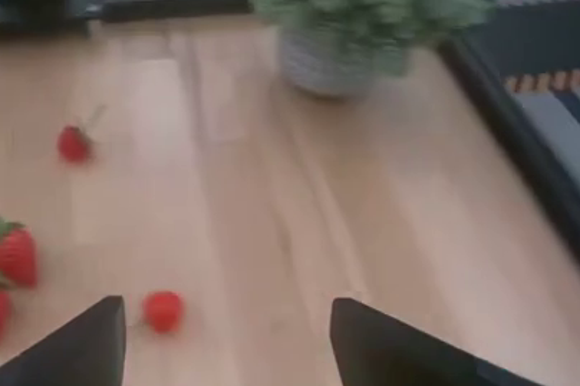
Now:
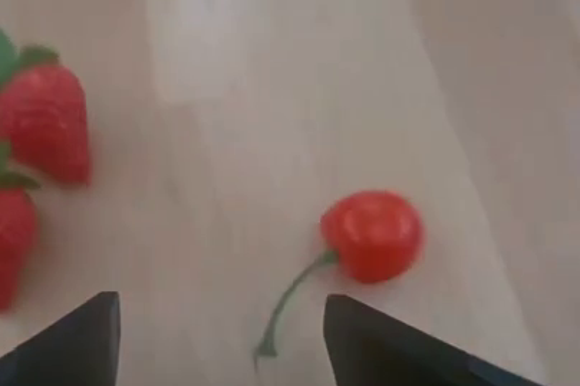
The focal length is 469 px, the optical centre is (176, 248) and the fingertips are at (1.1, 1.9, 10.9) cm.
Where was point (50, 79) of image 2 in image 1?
[19, 238]
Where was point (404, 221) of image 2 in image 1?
[173, 304]
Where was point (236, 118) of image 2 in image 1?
[112, 251]
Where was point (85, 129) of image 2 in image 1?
[34, 261]
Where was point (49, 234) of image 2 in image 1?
[16, 311]
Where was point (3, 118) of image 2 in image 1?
out of view
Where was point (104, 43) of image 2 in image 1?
[48, 212]
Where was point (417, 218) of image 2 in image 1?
[181, 302]
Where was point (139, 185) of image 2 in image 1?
[61, 287]
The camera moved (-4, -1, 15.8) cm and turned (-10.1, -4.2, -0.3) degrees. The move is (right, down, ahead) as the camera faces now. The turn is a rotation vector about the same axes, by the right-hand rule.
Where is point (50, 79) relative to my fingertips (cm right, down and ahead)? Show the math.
Match in image 1: (19, 238)
Lens distortion: small
Corrected for the turn = (19, 238) rotated by (10.1, 4.2, 0.3) degrees = (54, 154)
Parallax in y = 154 − 79 = 75 px
Pixels from centre = 154 − 248 = -94 px
Depth = (focal length × move down − pixels from centre × move ahead) ÷ parallax = (469 × (-1) − (-94) × 15.8) ÷ 75 = (-469 − (-1485.2)) ÷ 75 = 1016.2 ÷ 75 = 13.5 cm
Right of the camera = (x − centre x) × depth ÷ focal length = (50 − 176) × 13.5 ÷ 469 = -3.6 cm
Down from the camera = (y − centre y) × depth ÷ focal length = (79 − 248) × 13.5 ÷ 469 = -4.9 cm
Offset = (right, down, depth) − fingertips = (-3.6, -4.9, 13.5) − (1.1, 1.9, 10.9) = (-4.7, -6.8, 2.6) cm
Between the fingers? no
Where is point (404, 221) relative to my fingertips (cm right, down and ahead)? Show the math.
Match in image 1: (173, 304)
Lens distortion: small
Corrected for the turn = (173, 304) rotated by (10.1, 4.2, 0.3) degrees = (207, 221)
Parallax in x = 207 − 404 = -197 px
Pixels from centre = 207 − 176 = 31 px
Depth = (focal length × move right − pixels from centre × move ahead) ÷ parallax = (469 × (-4) − 31 × 15.8) ÷ (-197) = (-1876 − 489.8) ÷ (-197) = -2365.8 ÷ (-197) = 12.0 cm
Right of the camera = (x − centre x) × depth ÷ focal length = (404 − 176) × 12.0 ÷ 469 = 5.8 cm
Down from the camera = (y − centre y) × depth ÷ focal length = (221 − 248) × 12.0 ÷ 469 = -0.7 cm
Offset = (right, down, depth) − fingertips = (5.8, -0.7, 12.0) − (1.1, 1.9, 10.9) = (4.7, -2.6, 1.1) cm
Between the fingers? no
